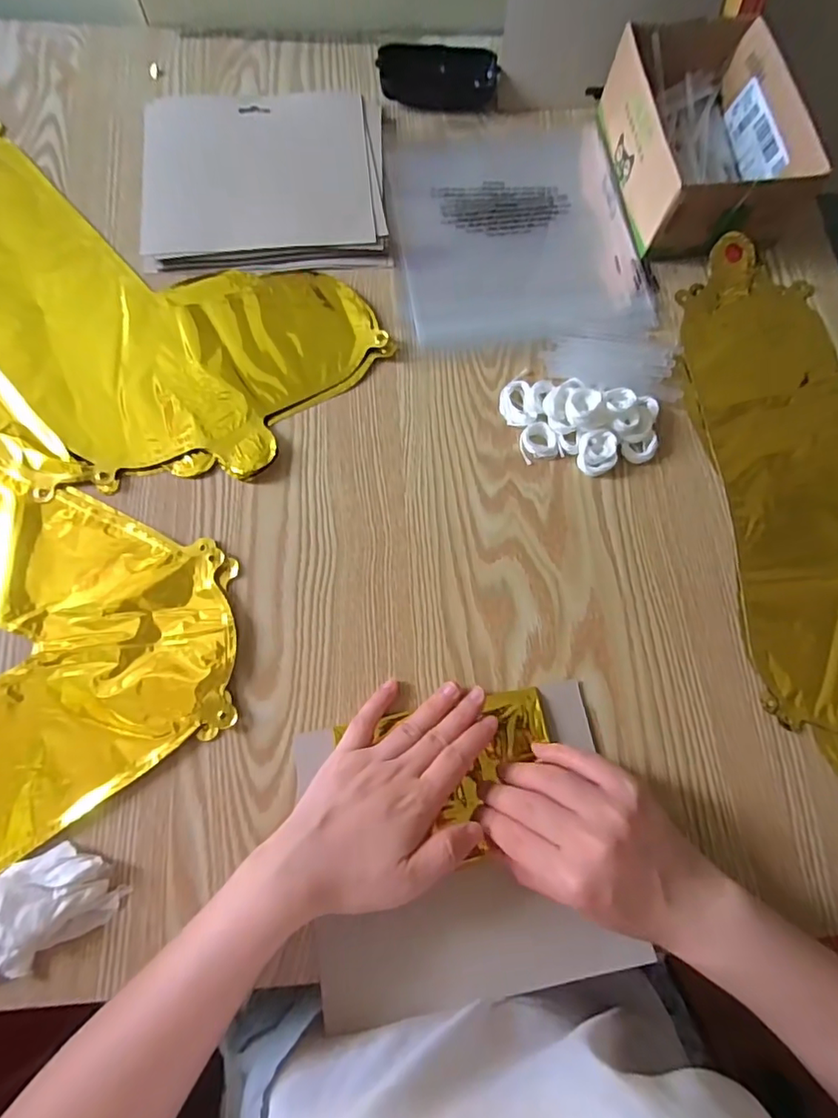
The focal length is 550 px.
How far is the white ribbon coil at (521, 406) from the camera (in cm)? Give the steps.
Edges: (518, 379), (518, 428)
Actual size ~ 3.8 cm
Apparent size = 428 - 379 = 49 px
Depth = focal length * actual size / apparent size = 550 * 3.8 / 49 = 42.7 cm
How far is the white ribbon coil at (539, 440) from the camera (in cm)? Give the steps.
Edges: (534, 422), (542, 460)
Actual size ~ 3.0 cm
Apparent size = sqrt((542 - 534)**2 + (460 - 422)**2) = 39 px
Depth = focal length * actual size / apparent size = 550 * 3.0 / 39 = 42.3 cm
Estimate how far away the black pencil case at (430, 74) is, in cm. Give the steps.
Edges: (375, 64), (499, 72)
Actual size ~ 11.6 cm
Apparent size = sqrt((499 - 375)**2 + (72 - 64)**2) = 124 px
Depth = focal length * actual size / apparent size = 550 * 11.6 / 124 = 51.5 cm
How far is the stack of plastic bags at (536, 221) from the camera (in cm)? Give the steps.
Edges: (390, 235), (631, 235)
Actual size ~ 21.3 cm
Apparent size = 631 - 390 = 241 px
Depth = focal length * actual size / apparent size = 550 * 21.3 / 241 = 48.6 cm
